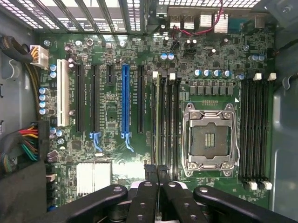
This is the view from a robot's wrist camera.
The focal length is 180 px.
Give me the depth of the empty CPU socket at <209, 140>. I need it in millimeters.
252 millimeters

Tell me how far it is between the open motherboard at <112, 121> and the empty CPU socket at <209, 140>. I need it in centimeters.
13.6 centimeters

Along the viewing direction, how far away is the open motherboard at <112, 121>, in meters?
0.249 meters

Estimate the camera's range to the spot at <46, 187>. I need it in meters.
0.242 meters

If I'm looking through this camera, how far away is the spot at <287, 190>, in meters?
0.233 meters

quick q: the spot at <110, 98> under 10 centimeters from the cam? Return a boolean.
False

